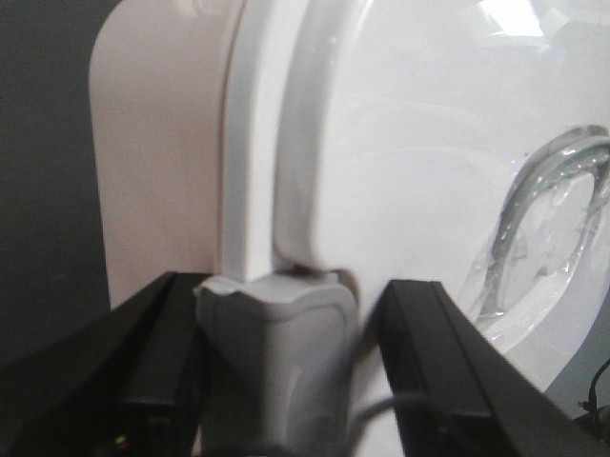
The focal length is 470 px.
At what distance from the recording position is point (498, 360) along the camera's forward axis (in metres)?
0.08

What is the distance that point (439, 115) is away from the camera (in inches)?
4.20

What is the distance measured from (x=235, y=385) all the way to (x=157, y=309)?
22 mm

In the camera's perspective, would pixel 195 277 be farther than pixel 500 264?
No

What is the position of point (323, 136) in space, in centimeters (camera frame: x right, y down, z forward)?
(0.5, -1.3, 8.7)

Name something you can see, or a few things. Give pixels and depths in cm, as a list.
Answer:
- grey latch [277, 353]: 8.8 cm

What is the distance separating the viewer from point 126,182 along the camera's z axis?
12.3cm

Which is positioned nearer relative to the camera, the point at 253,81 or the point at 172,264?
the point at 253,81

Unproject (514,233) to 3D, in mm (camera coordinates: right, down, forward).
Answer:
(72, 9, 155)

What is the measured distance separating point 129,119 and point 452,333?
0.09 meters

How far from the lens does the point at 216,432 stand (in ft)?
0.34

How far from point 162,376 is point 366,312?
51mm

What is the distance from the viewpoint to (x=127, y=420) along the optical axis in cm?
7.5

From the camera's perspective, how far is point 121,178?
0.407 ft

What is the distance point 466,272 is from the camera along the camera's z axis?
0.15 meters

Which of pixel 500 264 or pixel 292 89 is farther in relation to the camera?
pixel 500 264

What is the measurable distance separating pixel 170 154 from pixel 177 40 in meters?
0.02

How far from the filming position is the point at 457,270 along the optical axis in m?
0.14
